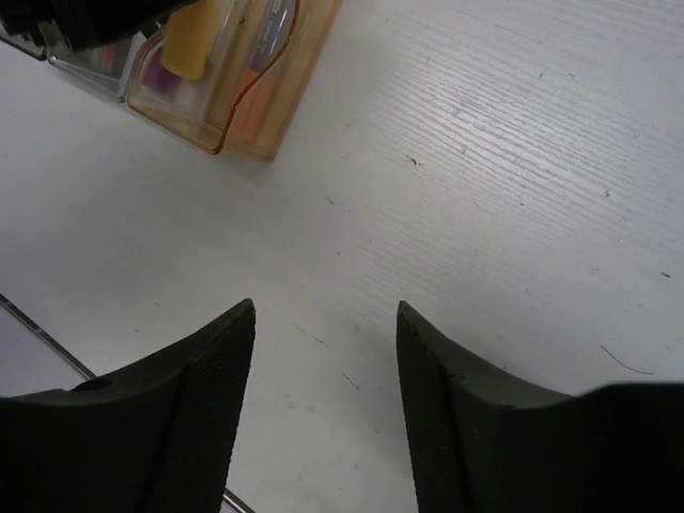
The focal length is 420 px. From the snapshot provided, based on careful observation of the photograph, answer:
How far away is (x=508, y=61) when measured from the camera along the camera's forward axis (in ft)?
0.786

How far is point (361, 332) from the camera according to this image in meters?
0.286

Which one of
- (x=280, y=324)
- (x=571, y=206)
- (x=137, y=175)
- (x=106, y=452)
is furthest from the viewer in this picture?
(x=137, y=175)

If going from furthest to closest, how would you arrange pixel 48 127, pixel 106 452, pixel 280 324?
pixel 48 127, pixel 280 324, pixel 106 452

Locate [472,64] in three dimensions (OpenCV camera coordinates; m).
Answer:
(0.077, -0.118, 0.247)

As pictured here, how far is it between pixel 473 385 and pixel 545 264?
189 millimetres

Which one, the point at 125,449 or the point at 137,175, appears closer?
the point at 125,449

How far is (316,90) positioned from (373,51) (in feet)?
0.147

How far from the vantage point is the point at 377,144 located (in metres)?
0.272

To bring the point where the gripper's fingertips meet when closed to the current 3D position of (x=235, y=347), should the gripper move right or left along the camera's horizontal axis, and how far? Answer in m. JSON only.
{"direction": "left", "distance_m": 0.025}

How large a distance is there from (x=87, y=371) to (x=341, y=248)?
0.282m

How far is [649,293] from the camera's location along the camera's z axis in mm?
223

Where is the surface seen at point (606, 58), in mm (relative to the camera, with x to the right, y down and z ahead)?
(142, -110, 222)

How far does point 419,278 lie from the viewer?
0.880ft

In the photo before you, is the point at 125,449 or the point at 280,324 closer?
the point at 125,449

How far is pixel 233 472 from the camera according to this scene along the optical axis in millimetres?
335

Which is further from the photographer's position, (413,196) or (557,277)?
(413,196)

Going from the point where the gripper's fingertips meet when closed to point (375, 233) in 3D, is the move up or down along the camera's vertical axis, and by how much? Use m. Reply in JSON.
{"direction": "up", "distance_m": 0.036}

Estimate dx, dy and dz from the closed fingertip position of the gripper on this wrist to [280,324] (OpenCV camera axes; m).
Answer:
(-0.039, 0.029, 0.159)

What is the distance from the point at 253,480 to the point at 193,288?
0.160 metres

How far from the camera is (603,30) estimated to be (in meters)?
0.221

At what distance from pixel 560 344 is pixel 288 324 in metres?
0.178

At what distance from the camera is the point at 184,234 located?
0.334m

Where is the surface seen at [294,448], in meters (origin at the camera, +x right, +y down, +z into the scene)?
(-0.036, 0.139, 0.312)

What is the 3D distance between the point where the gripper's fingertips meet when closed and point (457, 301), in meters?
0.136

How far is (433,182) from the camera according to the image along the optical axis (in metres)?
0.260

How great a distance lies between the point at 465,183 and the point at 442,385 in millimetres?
194
